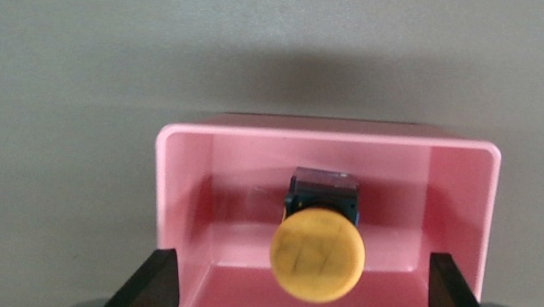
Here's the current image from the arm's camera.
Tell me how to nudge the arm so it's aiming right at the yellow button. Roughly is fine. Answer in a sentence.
To line the gripper up with the yellow button, it should move 3 mm to the right and 1 mm up.

